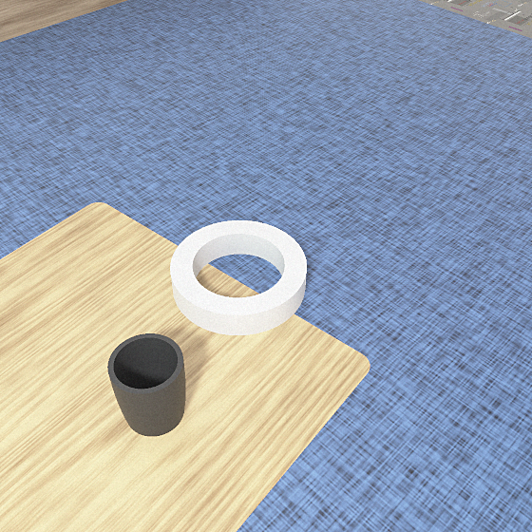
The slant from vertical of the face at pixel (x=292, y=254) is 90 degrees.
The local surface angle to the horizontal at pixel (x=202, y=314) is 89 degrees.
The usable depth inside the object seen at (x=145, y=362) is 54 mm.
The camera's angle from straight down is 46 degrees.
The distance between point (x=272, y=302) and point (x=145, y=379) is 112 mm.
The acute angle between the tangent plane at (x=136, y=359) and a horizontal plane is 88 degrees.
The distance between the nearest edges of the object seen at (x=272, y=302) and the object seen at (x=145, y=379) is 57 mm.
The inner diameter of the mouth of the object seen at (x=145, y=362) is 41 mm.
